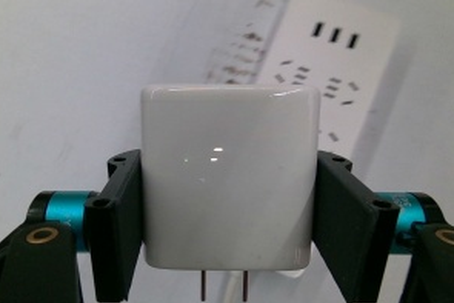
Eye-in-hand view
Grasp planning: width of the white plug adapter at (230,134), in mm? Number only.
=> 48
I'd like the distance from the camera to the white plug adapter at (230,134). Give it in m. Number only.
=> 0.090
